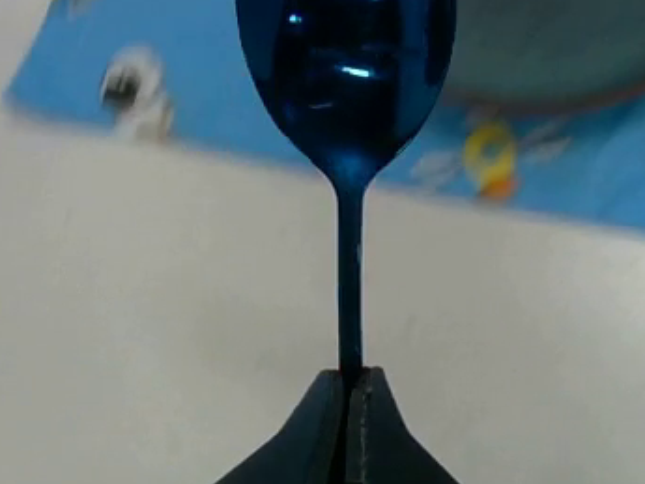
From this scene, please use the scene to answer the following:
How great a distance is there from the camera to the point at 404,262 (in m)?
0.34

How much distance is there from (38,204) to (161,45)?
0.352 feet

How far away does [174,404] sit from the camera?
35.4cm

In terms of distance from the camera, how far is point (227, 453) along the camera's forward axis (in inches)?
13.39

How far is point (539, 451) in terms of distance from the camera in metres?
0.30

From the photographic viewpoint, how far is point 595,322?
0.993ft

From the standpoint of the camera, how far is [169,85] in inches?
15.74

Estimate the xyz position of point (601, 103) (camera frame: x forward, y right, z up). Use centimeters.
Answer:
(30.3, 11.6, 5.7)

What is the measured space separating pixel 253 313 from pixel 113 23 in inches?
7.34

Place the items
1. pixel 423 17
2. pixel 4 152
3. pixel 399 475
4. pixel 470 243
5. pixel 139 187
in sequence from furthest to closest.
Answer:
pixel 4 152 → pixel 139 187 → pixel 470 243 → pixel 423 17 → pixel 399 475

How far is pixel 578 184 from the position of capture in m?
0.32

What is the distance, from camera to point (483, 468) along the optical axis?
0.993 ft

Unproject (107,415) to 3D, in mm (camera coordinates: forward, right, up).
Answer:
(364, -104, -85)

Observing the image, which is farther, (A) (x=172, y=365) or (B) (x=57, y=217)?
(B) (x=57, y=217)

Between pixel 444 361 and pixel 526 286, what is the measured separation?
48 mm

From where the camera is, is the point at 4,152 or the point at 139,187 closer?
the point at 139,187

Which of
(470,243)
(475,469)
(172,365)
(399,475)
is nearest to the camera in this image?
(399,475)

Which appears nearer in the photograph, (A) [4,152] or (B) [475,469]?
(B) [475,469]

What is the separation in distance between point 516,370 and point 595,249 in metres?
0.06

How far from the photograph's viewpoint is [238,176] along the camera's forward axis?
37.4 centimetres

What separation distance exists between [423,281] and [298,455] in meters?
0.24

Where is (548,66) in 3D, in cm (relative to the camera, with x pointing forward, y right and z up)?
(32.4, 10.0, 7.7)

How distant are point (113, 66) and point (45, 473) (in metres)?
0.21
